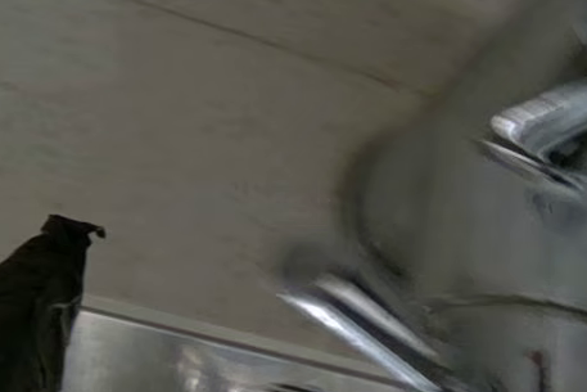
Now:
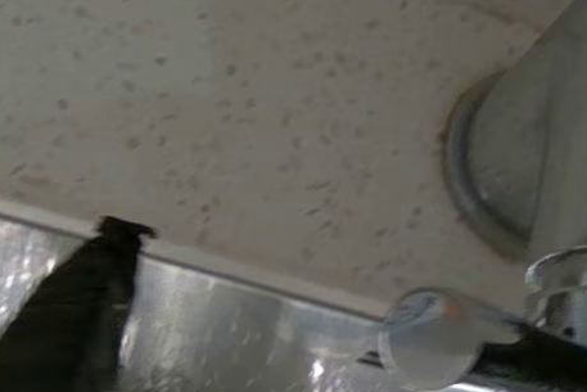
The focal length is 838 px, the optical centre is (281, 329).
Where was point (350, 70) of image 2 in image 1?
[254, 134]
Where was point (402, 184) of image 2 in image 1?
[304, 236]
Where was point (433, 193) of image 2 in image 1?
[332, 243]
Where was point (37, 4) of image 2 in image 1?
out of view
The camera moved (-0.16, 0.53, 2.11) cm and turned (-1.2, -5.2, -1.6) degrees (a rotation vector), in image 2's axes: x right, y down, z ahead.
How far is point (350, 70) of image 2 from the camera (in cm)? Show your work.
Same point in image 1: (254, 134)
Lens distortion: small
With the camera's turn undone = (254, 134) rotated by (1.2, 5.2, 1.6) degrees = (336, 115)
Shift in y = 115 - 70 = 45 px
Pixels from centre = 115 - 329 = -214 px
Depth = (focal length * move down - pixels from centre * move ahead) / shift = (838 * 0.53 - (-214) * 2.11) / 45 = (444.14 - (-451.54)) / 45 = 895.68 / 45 = 19.9 cm
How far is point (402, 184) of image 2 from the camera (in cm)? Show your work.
Same point in image 1: (304, 236)
Lens distortion: small
With the camera's turn undone = (304, 236) rotated by (1.2, 5.2, 1.6) degrees = (384, 219)
Shift in y = 219 - 184 = 35 px
Pixels from centre = 219 - 329 = -110 px
Depth = (focal length * move down - pixels from centre * move ahead) / shift = (838 * 0.53 - (-110) * 2.11) / 35 = (444.14 - (-232.1)) / 35 = 676.24 / 35 = 19.3 cm
